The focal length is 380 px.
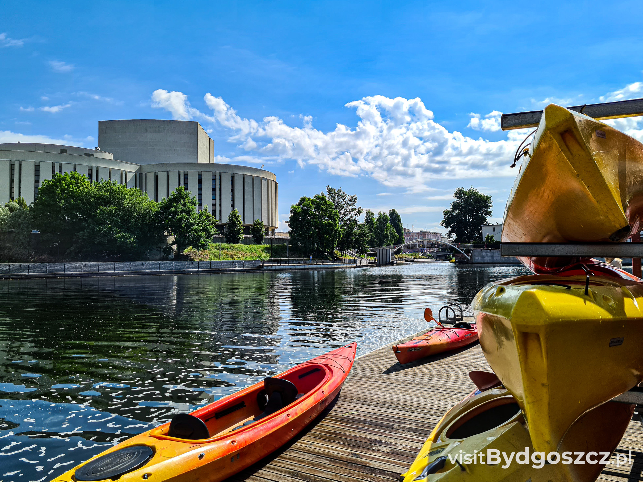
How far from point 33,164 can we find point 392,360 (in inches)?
3376

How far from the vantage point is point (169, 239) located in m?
68.8

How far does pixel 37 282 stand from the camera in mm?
38763

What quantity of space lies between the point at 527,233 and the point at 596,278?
980 mm

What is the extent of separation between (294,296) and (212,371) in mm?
18731

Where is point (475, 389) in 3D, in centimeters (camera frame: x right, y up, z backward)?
(303, -293, -761)

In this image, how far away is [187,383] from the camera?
9.87m

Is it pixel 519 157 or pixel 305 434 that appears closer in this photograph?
pixel 519 157

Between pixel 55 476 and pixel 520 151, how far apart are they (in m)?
7.76

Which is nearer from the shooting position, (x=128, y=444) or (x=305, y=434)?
(x=128, y=444)

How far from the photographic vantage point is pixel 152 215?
59.6 meters

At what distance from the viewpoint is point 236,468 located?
490 centimetres

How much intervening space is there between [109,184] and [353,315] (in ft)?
176

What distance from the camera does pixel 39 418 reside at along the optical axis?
7821 millimetres

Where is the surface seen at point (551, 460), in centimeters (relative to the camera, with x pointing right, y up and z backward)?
(166, -159, -279)

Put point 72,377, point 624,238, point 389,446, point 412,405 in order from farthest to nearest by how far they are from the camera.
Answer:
point 72,377 > point 412,405 > point 389,446 > point 624,238

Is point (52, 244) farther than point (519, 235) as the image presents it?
Yes

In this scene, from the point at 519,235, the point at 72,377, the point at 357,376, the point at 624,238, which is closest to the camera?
the point at 624,238

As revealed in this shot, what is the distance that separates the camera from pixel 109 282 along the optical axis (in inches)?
1584

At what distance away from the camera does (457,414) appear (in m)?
4.14

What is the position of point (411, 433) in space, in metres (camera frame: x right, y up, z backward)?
(1.34, -2.89, -5.78)

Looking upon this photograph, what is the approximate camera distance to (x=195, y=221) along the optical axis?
59.8 m

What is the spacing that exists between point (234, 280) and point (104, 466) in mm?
40169
